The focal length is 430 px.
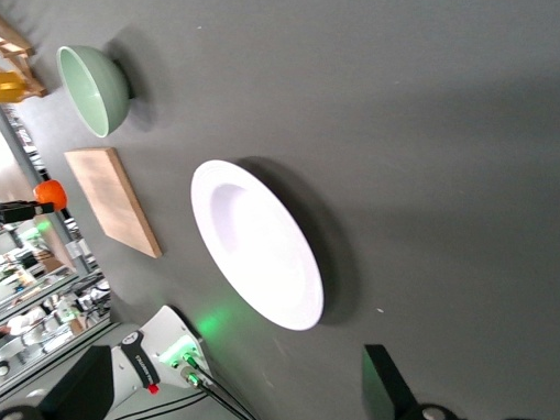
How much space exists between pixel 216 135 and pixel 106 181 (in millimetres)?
474

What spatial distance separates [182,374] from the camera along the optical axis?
3.158 ft

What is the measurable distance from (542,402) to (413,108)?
0.799ft

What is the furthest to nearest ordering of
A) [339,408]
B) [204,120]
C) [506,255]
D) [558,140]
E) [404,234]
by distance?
1. [339,408]
2. [204,120]
3. [404,234]
4. [506,255]
5. [558,140]

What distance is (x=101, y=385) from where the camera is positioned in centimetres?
13.8

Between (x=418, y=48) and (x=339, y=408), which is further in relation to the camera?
(x=339, y=408)

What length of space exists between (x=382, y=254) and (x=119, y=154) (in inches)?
22.45

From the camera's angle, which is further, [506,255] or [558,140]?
[506,255]

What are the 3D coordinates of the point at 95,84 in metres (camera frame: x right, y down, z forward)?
(-0.242, -0.165, 0.542)

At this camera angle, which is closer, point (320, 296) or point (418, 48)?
point (418, 48)

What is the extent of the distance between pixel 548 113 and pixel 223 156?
1.116ft

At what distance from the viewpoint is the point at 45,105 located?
3.276 feet

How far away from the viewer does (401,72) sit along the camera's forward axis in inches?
11.25

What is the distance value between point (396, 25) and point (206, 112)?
0.870 ft

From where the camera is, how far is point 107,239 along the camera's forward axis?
3.903ft

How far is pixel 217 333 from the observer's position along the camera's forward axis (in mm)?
847

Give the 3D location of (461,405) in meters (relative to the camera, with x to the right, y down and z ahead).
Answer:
(0.166, 0.180, 0.398)

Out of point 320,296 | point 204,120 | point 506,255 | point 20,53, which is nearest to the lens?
point 506,255

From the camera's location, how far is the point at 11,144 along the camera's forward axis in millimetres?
1880

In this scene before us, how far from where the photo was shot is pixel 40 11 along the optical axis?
2.370ft

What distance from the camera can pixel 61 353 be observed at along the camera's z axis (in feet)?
4.81

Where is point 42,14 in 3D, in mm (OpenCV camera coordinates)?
(-421, -346, 727)

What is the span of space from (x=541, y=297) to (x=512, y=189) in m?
0.08
